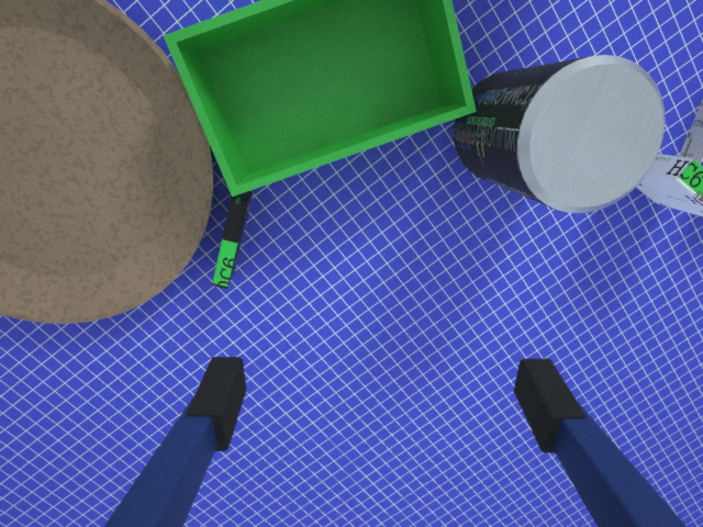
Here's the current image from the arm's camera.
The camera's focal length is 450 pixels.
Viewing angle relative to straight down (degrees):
20
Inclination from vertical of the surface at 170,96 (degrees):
61
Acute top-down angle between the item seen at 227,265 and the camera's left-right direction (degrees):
73
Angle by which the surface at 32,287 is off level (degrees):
25
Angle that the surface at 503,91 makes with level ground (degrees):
90
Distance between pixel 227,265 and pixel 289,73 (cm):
13.0
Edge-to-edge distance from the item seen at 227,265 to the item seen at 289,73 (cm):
0.5
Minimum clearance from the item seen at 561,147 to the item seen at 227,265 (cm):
14.4
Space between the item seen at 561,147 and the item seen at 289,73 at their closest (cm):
0.5
